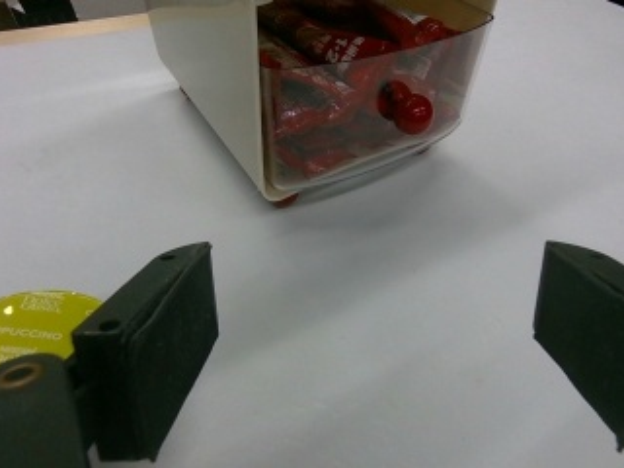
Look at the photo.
Prompt: I need to know which is nearer the camera, point (43,80) or point (470,295). Tell me briefly.
Response: Point (470,295), I think.

Prompt: In this picture, how far from the camera is point (562,435)? Tell me briefly.
Response: Point (562,435) sits about 143 millimeters away.

Prompt: Report the depth value at point (406,22). Tell me briefly.
Response: Close to 189 millimeters.

Prompt: Tell me how far into the scene point (110,47) sits, measured from the camera. Tell me briefly.
Response: 344 millimeters or so.

Prompt: Camera-to-point (252,293) range? Tell me briefly.
Response: 184 millimeters or so.

